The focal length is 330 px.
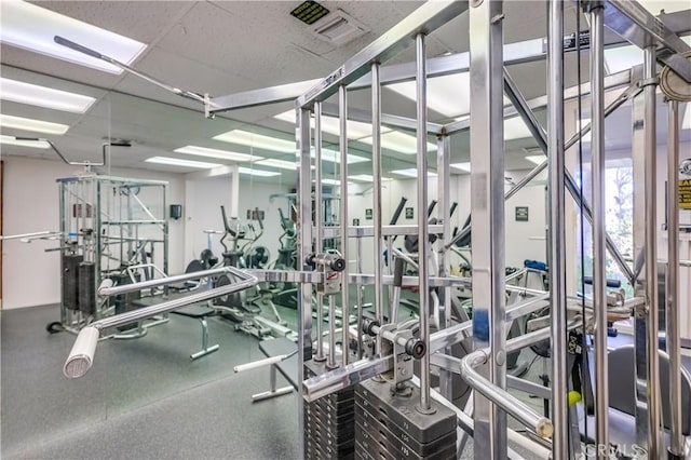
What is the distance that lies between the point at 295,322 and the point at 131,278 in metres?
1.99

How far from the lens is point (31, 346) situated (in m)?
3.71

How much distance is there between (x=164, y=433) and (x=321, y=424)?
180 centimetres

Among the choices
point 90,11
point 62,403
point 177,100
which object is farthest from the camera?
point 177,100

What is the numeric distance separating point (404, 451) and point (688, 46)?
3.94 feet

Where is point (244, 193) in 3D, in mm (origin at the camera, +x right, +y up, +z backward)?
(-1280, 459, -4148)

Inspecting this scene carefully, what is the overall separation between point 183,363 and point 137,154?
219 centimetres

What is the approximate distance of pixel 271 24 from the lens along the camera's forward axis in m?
1.97

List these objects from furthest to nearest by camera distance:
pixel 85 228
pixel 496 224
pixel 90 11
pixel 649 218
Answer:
1. pixel 85 228
2. pixel 90 11
3. pixel 649 218
4. pixel 496 224

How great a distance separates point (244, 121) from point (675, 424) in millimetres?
3943

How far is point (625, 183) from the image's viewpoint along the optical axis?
379 cm

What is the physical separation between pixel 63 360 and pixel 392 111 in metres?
4.31

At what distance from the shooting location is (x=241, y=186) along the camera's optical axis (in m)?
4.18

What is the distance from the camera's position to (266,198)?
14.0ft

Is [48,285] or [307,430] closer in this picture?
[307,430]

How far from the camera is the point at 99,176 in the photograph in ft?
10.4

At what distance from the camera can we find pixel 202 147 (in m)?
4.32

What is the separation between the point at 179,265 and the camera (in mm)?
4227

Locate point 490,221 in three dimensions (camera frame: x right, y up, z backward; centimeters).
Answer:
(27, 2, -61)

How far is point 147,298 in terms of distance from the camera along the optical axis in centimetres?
384

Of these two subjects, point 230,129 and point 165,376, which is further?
point 230,129

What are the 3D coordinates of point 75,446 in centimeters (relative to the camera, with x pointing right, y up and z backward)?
(-177, -141, -214)

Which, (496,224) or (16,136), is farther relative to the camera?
(16,136)
